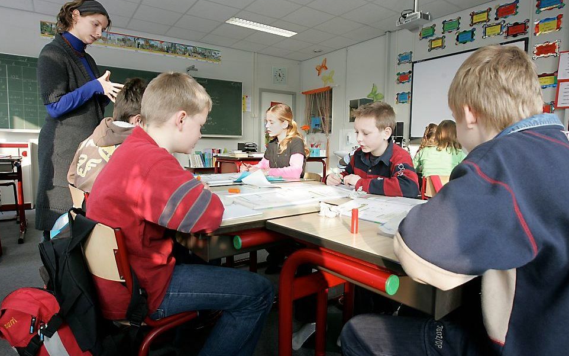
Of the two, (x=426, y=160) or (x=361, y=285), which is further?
(x=426, y=160)

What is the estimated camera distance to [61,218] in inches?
52.1

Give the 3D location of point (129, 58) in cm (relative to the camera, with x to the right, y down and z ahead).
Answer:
(-234, -180, 513)

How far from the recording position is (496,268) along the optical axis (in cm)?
53

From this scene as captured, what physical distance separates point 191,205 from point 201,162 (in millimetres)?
4427

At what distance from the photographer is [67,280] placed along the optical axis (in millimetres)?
808

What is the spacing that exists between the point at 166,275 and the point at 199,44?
214 inches

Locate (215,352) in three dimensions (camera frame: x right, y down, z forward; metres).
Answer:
(-0.21, 0.52, 1.02)

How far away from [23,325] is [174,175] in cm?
48

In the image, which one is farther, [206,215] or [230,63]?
[230,63]

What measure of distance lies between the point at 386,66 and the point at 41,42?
189 inches

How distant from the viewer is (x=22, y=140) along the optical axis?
4.54 m

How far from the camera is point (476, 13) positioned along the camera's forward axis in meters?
4.07

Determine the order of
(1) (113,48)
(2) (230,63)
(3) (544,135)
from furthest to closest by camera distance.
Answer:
(2) (230,63) > (1) (113,48) > (3) (544,135)

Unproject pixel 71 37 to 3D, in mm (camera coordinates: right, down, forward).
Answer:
(-1011, -669, 1607)

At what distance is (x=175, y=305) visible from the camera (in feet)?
3.18

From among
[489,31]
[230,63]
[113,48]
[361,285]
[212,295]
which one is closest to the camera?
[361,285]

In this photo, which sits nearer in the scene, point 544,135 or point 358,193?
point 544,135

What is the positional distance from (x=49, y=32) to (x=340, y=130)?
450cm

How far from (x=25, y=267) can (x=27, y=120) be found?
286cm

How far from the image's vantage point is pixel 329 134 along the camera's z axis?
615 centimetres

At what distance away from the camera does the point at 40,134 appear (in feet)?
5.20

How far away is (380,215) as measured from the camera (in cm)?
107
